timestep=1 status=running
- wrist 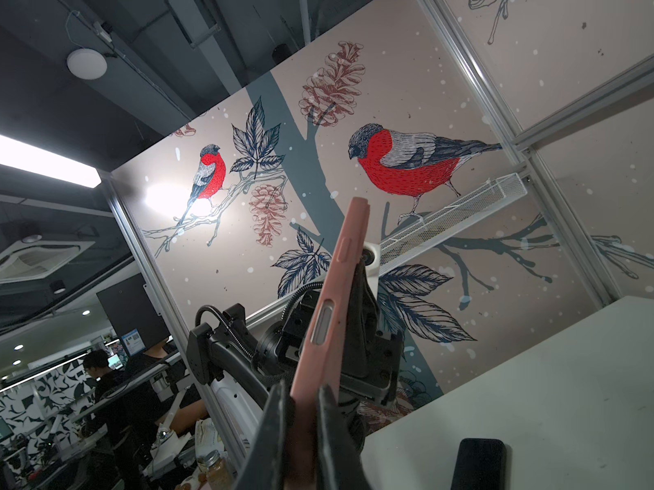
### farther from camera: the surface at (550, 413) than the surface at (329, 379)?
yes

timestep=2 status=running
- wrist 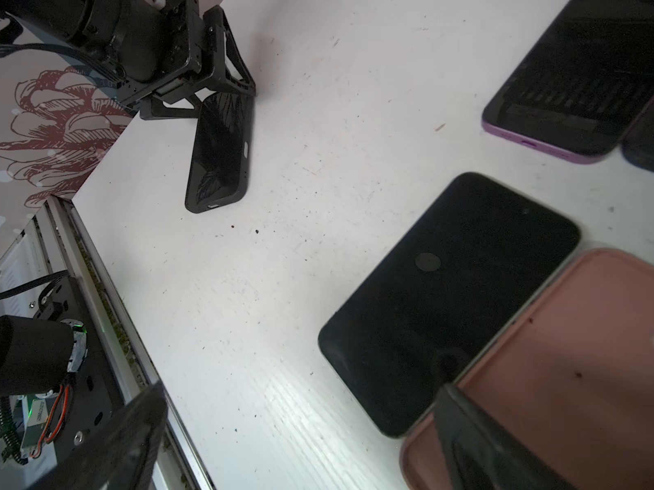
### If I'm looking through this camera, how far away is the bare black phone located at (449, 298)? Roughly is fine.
7 inches

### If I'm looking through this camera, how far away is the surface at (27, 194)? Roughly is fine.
16 inches

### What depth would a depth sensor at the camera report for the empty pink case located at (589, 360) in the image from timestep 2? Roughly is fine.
6 inches

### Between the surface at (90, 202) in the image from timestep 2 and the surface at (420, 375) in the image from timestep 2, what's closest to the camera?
the surface at (420, 375) in the image from timestep 2

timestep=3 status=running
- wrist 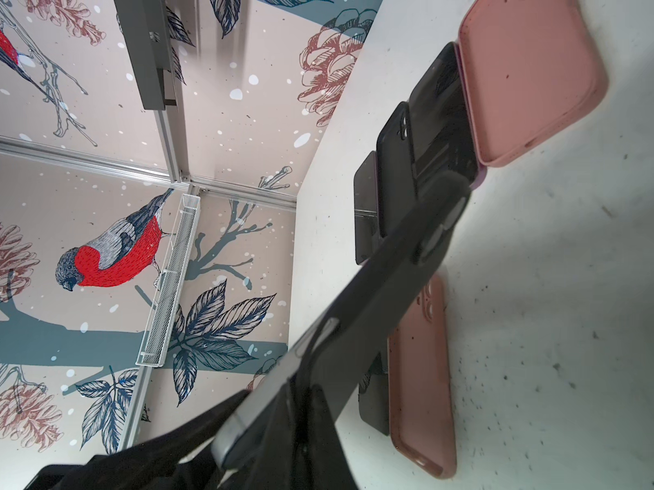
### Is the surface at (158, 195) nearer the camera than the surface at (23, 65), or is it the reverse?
the surface at (23, 65)

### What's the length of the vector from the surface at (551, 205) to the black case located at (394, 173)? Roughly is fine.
7 inches

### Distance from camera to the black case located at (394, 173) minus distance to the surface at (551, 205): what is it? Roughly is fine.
7 inches

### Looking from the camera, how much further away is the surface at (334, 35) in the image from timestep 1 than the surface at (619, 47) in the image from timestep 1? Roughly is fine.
11 inches

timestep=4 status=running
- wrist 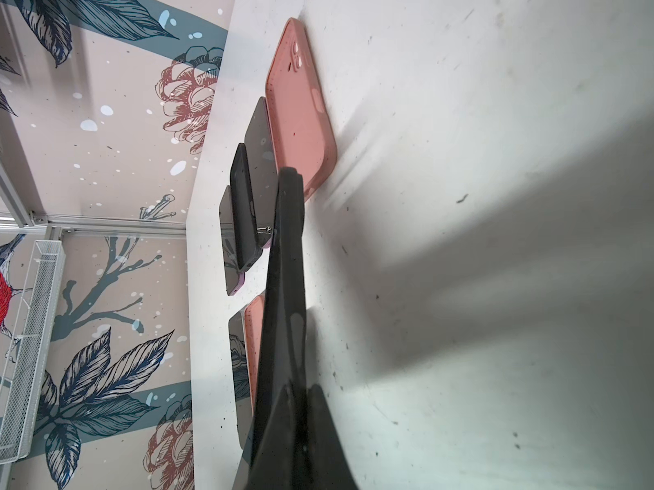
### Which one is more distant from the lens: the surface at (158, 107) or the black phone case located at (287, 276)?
the surface at (158, 107)

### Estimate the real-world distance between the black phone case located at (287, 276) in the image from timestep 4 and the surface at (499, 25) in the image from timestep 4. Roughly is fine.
5 inches

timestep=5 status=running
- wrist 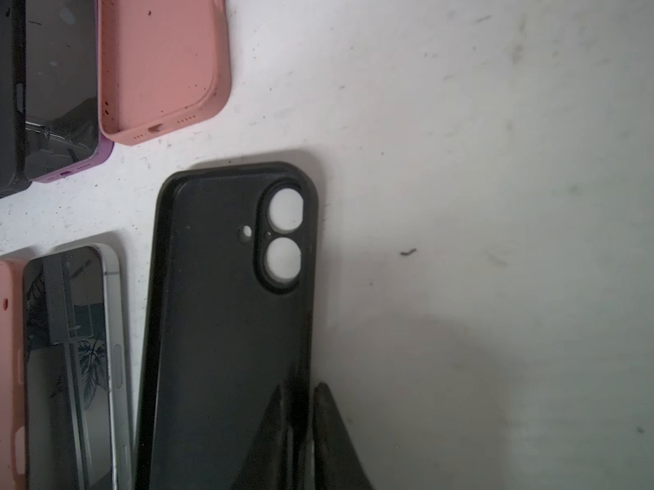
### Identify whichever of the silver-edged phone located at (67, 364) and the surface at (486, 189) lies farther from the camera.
the silver-edged phone located at (67, 364)

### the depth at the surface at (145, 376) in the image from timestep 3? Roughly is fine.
26 inches

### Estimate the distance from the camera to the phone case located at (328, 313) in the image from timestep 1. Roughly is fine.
5 inches

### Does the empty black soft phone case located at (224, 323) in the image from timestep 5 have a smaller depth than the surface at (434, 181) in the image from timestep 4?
yes

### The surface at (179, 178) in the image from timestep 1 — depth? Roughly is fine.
30 inches

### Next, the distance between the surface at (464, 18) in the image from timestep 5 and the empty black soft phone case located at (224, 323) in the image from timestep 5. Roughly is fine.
5 inches

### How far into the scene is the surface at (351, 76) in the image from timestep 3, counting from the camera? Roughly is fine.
23 inches

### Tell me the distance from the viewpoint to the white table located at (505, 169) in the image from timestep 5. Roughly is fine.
3 inches

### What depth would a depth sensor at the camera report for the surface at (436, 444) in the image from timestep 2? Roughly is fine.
6 inches

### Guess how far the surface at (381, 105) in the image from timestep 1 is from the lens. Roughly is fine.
31 inches

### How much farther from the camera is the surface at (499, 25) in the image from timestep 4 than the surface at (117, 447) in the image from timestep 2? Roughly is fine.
2 inches

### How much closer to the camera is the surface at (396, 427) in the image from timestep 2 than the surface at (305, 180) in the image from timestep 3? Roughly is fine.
28 inches

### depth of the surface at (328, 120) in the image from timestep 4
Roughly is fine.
8 inches

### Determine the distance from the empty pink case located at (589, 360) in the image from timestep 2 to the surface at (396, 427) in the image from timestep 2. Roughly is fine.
4 inches

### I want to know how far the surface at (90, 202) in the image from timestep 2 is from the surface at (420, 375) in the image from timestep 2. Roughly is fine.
18 inches

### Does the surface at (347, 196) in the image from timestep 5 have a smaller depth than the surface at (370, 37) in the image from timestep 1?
yes

